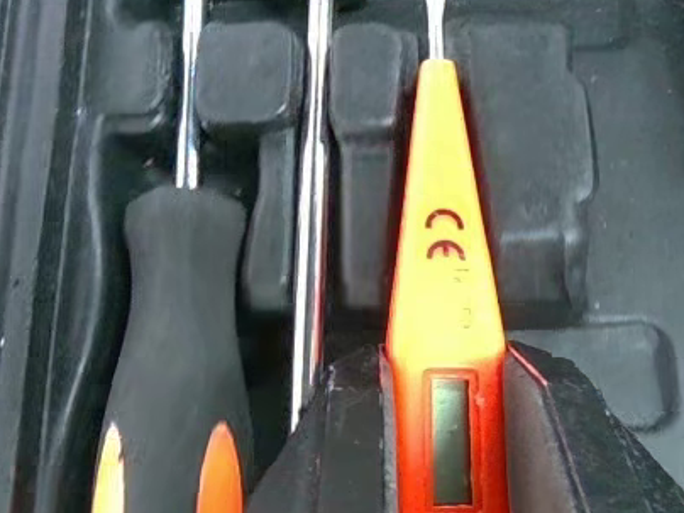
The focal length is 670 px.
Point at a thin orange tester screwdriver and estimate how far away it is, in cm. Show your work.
Position in the image: (447, 413)
Edges: (388, 343), (505, 339)
Span in pixels = sqrt((505 - 388)^2 + (343 - 339)^2) = 117 px
Actual span: about 1.6 cm
Depth = focal length * actual span / span in pixels = 670 * 1.6 / 117 = 9.2 cm
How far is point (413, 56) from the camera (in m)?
0.111
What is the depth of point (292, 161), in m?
0.110
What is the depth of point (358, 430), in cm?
7.6
